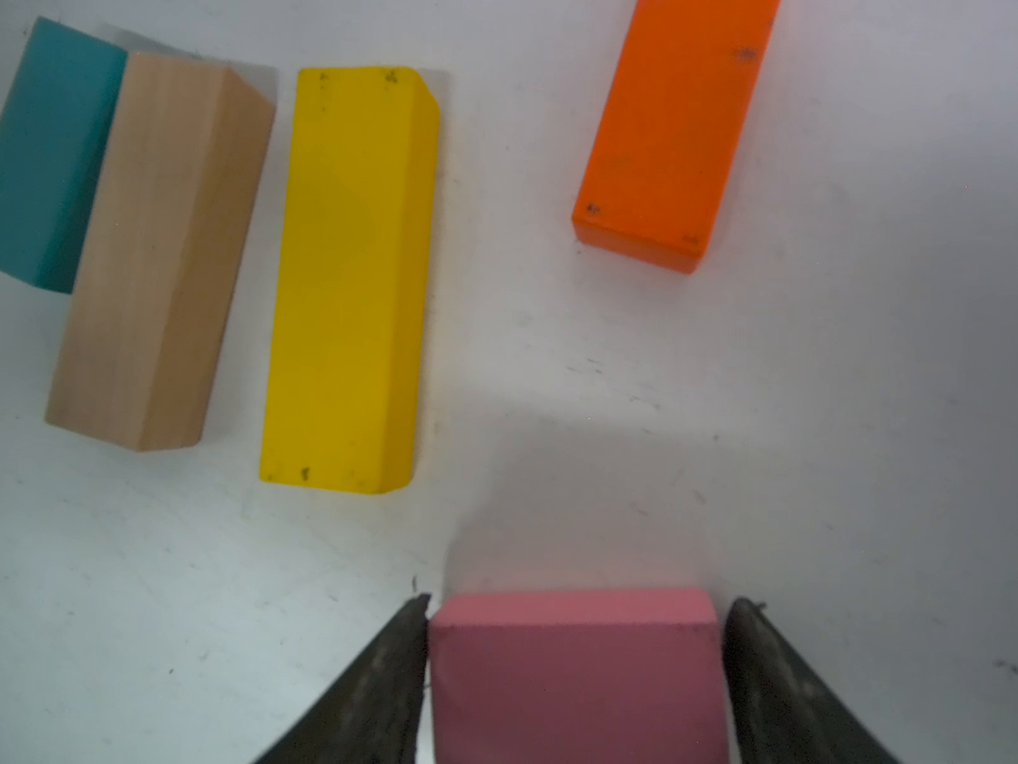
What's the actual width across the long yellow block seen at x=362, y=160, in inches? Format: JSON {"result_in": 1.2}
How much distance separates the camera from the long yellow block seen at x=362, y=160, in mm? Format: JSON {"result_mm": 93}
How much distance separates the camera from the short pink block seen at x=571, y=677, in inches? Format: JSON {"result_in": 3.2}
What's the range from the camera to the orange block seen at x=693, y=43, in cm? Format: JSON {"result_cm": 8.5}
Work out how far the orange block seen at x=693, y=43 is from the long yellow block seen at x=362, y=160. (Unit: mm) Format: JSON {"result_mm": 72}
